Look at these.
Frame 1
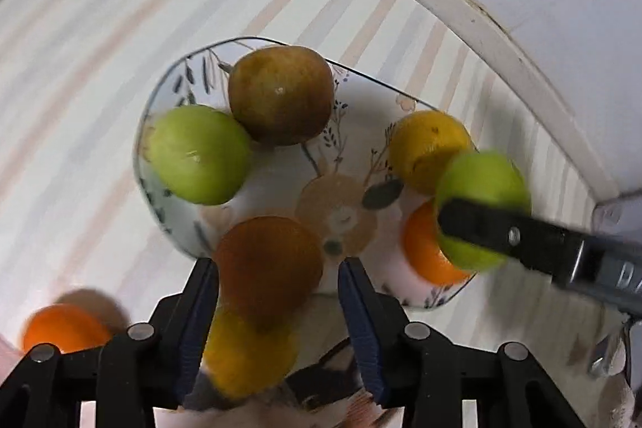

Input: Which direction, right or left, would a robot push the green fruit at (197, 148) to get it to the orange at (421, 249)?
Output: right
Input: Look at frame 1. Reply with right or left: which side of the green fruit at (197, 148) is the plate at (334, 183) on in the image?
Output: right
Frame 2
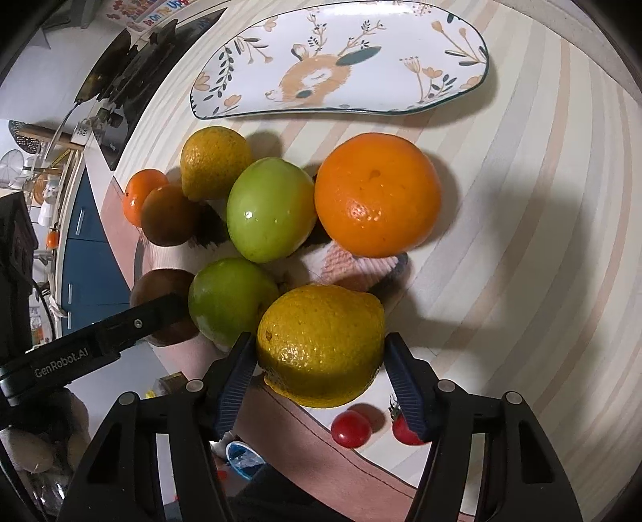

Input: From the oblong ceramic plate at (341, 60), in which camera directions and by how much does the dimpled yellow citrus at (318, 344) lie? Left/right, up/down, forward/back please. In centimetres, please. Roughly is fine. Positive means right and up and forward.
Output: [-2, -20, -6]
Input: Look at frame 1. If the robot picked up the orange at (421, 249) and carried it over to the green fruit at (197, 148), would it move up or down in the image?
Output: up
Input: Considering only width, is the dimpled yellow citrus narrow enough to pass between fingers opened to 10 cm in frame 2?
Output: Yes
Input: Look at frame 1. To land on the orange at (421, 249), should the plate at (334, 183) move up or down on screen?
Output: down
